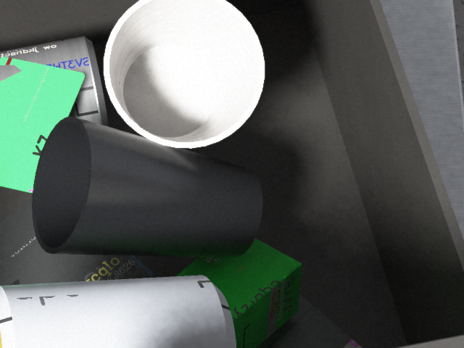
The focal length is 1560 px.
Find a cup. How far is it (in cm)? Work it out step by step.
Position in the image: (139, 197)
Opposite edges: (34, 184), (261, 189)
Apparent size = √((261 − 34)² + (189 − 184)²) = 227 px
Real size ≈ 12.3 cm
Distance = focal length × real size ÷ apparent size = 1560 × 12.3 ÷ 227 = 84.5 cm
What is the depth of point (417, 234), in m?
0.819
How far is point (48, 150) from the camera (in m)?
0.836
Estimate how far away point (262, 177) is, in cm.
96.4
